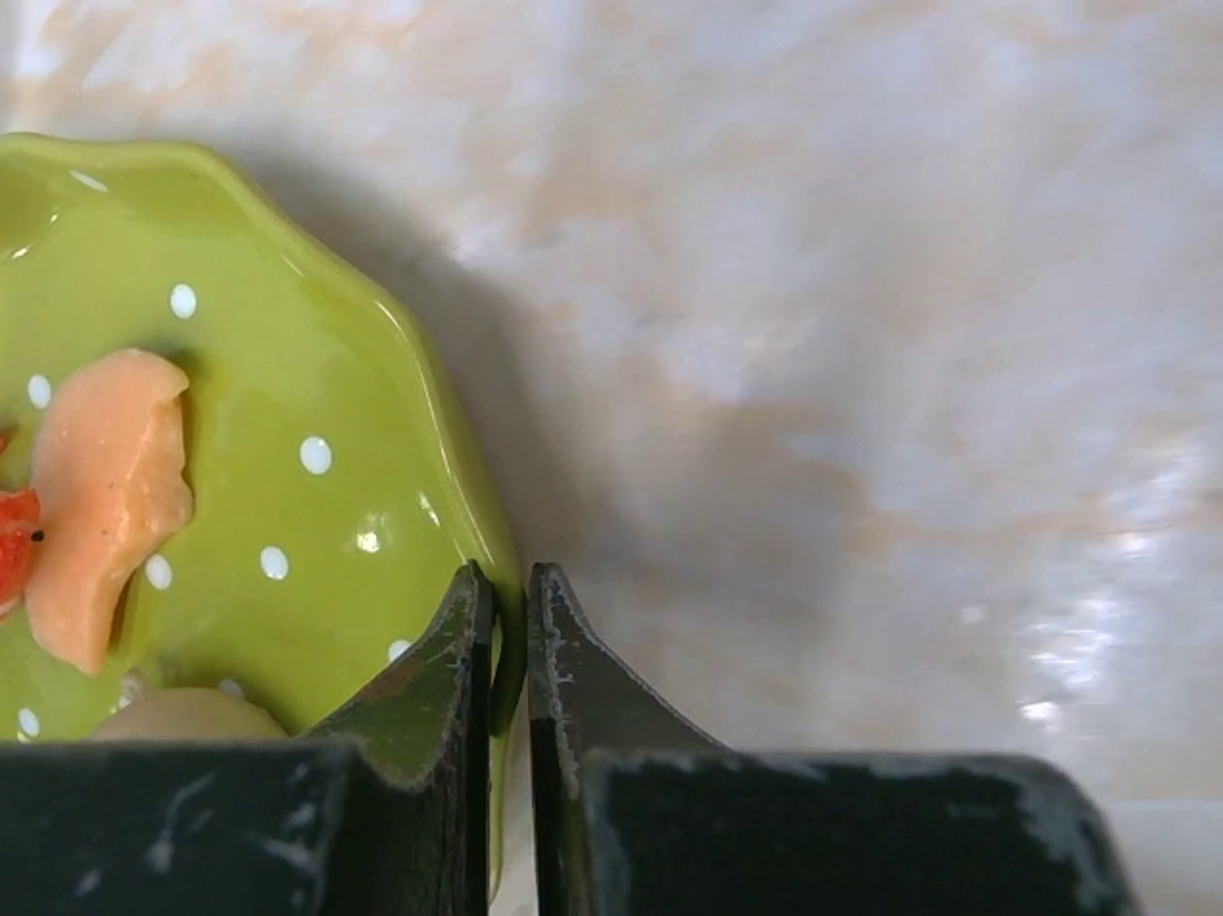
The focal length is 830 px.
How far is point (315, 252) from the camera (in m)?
0.146
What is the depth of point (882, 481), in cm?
13.1
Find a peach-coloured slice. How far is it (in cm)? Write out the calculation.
Pixel: (106, 461)
Edges: (43, 508), (189, 516)
Apparent size = sqrt((189 - 43)^2 + (516 - 508)^2) = 146 px
Physical size ≈ 3.2 cm
Depth = focal length * physical size / apparent size = 830 * 3.2 / 146 = 18.2 cm
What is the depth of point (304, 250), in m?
0.146
